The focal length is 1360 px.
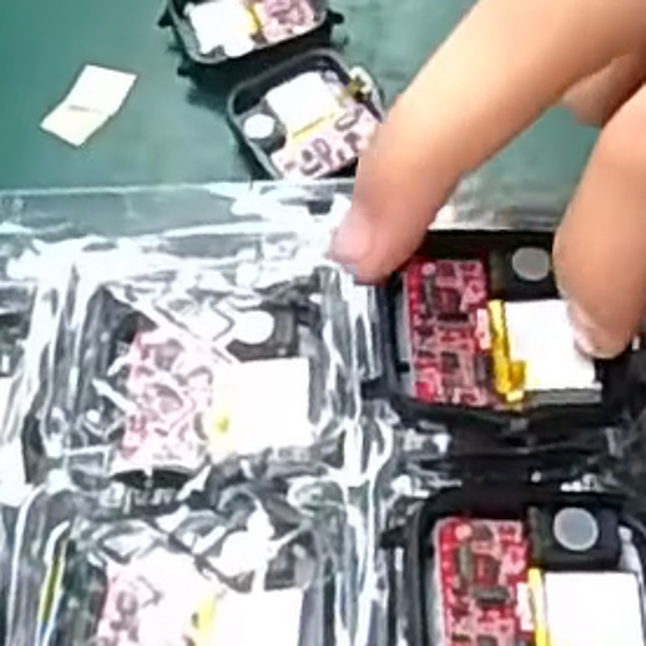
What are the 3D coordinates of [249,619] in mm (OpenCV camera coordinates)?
(-12, 49, 234)

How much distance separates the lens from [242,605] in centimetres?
23.5

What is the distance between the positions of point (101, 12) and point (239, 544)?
23.2 cm

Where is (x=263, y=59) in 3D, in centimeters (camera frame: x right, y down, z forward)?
(-1.7, -7.4, 38.2)

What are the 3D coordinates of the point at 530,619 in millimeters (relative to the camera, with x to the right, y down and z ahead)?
(32, 46, 214)

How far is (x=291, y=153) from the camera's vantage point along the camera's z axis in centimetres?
36.5

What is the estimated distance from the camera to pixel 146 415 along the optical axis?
0.25m

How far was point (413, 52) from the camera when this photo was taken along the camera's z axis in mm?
391

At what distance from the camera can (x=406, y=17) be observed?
39.8 centimetres

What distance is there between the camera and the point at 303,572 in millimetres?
236

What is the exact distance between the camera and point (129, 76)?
398 mm

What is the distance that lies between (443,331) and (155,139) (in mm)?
173

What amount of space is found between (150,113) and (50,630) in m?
0.20

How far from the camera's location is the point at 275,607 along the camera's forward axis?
0.769 feet

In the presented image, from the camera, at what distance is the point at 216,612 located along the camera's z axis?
0.771 ft
